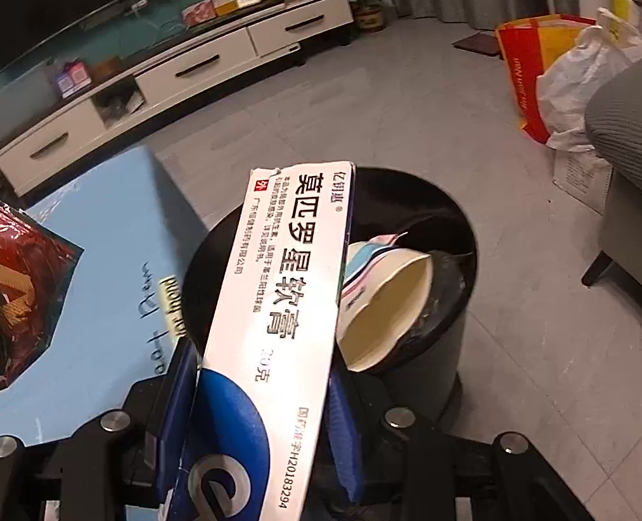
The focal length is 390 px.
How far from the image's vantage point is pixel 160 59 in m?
1.538

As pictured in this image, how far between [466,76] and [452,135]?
495mm

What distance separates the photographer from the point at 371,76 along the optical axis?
1575 mm

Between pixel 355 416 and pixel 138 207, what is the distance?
1.323 feet

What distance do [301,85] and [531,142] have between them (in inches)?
42.71

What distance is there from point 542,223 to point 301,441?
34.39 inches

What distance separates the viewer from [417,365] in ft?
0.711

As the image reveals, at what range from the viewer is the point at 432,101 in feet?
4.239

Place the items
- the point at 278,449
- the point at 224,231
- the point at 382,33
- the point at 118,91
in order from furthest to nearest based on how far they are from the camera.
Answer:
the point at 382,33
the point at 118,91
the point at 224,231
the point at 278,449

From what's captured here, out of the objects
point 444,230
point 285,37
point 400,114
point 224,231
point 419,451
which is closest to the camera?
point 419,451

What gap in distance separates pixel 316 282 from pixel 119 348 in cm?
22.5

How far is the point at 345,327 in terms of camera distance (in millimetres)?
242

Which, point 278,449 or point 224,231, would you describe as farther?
point 224,231

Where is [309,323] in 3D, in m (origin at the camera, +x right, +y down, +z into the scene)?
(-0.003, 0.017, 0.107)

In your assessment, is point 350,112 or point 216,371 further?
point 350,112

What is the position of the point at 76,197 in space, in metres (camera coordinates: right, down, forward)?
(-0.355, -0.093, 0.486)

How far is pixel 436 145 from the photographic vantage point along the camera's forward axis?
109.0 cm

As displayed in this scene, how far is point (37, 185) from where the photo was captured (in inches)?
62.16

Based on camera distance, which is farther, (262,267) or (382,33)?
(382,33)

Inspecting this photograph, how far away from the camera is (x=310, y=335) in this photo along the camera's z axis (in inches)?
4.14

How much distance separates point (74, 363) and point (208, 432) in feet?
0.786

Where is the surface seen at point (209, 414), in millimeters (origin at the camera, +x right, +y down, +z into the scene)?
(-30, 44, 101)

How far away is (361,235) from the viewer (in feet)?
1.213
